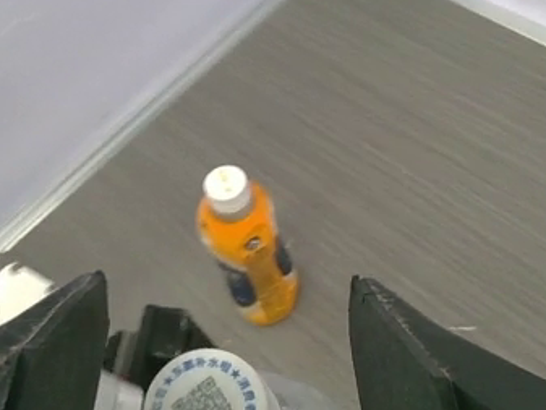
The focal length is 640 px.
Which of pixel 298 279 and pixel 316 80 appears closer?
pixel 298 279

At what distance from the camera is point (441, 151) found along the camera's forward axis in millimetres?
685

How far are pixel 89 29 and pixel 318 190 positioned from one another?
12.55 inches

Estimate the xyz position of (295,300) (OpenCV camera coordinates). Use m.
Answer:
(0.022, 0.094, 0.627)

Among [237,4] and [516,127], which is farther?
[237,4]

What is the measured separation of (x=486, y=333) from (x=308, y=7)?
0.462 m

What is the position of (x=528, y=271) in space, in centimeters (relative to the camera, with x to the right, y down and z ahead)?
(24.0, 6.2, 60.8)

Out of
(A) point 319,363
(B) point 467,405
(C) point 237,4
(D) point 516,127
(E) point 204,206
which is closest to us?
(B) point 467,405

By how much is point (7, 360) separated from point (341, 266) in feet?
1.845

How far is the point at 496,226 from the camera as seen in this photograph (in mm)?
635

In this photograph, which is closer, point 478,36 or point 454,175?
point 454,175

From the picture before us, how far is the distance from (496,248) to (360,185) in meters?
0.149

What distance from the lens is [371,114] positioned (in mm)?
722

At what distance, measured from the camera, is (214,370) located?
142 millimetres

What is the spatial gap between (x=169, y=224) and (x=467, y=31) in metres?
0.415

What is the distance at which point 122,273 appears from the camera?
0.673 meters

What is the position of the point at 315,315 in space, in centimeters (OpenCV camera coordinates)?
(4.0, 10.7, 61.8)

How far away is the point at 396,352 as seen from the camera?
10.6cm

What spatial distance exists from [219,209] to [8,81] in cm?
36.0

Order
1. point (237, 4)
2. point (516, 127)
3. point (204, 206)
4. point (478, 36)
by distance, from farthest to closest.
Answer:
point (237, 4)
point (478, 36)
point (516, 127)
point (204, 206)

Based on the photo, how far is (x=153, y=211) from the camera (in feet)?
2.314

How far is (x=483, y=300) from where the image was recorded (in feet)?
1.972

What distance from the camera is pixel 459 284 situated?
0.612 metres
